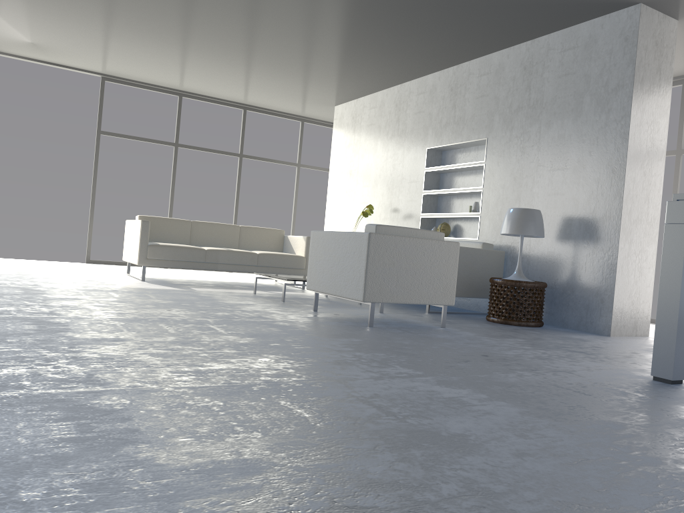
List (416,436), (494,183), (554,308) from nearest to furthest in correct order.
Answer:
(416,436) < (554,308) < (494,183)

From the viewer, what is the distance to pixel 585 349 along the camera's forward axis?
359cm

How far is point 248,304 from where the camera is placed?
4.42m

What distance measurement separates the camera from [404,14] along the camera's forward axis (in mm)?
5003

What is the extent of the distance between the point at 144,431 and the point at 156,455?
0.16 m

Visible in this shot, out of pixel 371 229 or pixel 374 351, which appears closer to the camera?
pixel 374 351

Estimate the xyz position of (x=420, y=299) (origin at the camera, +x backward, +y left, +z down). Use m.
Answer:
(-3.91, -0.52, 0.28)

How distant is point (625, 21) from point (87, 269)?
5837 mm

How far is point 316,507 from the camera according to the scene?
3.50ft

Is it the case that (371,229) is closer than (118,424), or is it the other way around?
(118,424)

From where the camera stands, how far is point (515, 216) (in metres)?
4.70

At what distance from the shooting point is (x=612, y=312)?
14.6 ft

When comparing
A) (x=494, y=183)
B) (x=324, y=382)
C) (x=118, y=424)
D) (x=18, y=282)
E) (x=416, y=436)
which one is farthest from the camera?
(x=494, y=183)

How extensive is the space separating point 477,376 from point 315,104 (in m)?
6.61

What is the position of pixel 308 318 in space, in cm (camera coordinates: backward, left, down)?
(-392, 22, 41)

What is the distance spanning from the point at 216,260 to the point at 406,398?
4419 mm

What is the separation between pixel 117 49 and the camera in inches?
263

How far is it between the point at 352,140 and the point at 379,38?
7.82ft

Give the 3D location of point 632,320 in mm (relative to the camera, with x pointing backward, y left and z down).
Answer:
(-4563, -2235, 496)

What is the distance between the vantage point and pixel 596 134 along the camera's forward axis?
466cm

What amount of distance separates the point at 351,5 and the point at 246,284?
308 centimetres

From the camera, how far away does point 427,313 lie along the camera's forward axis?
16.4 ft

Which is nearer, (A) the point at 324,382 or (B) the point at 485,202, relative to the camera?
(A) the point at 324,382
